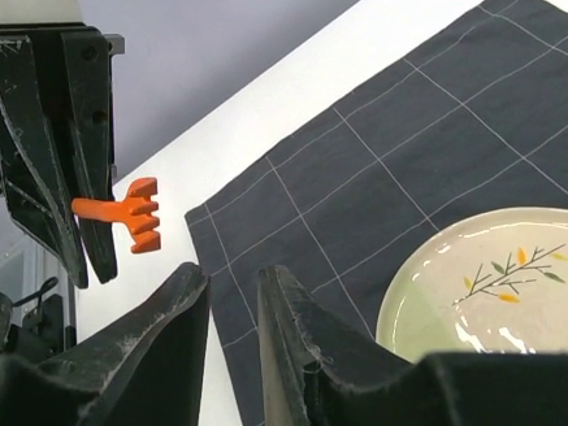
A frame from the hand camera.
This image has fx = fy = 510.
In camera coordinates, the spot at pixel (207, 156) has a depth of 0.695 m.
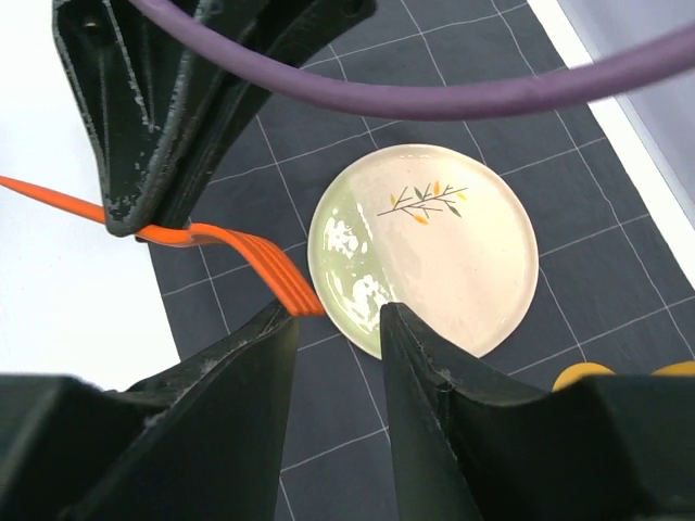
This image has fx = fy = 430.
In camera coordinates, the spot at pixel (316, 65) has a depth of 0.436 m.
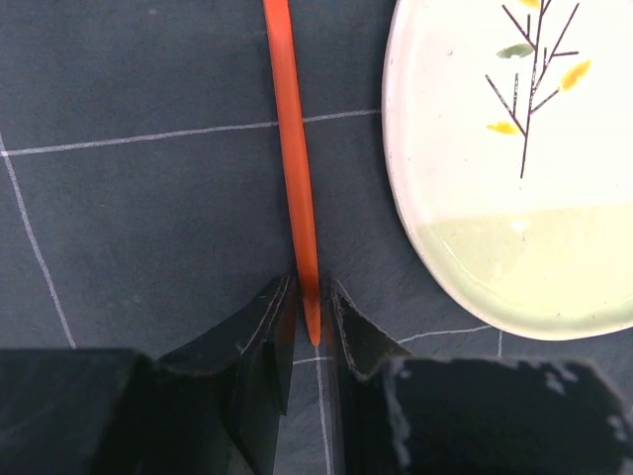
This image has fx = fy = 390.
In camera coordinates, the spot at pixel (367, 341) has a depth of 0.083 m.
